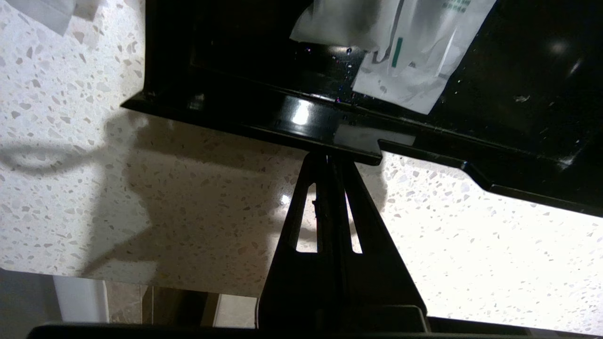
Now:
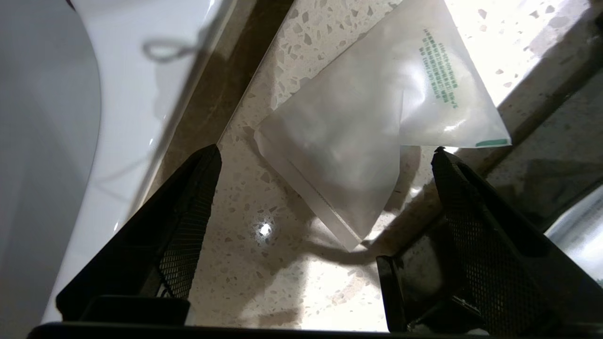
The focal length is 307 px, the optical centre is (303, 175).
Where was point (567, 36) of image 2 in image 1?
out of view
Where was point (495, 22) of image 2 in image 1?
out of view
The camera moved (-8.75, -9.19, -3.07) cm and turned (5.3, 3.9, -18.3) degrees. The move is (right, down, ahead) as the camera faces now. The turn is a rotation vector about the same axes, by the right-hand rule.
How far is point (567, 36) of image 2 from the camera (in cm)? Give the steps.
In image 1: out of view, so can't triangulate
Depth: about 12.0 cm
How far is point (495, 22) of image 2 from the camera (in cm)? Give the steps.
In image 1: out of view, so can't triangulate
Depth: about 11.9 cm
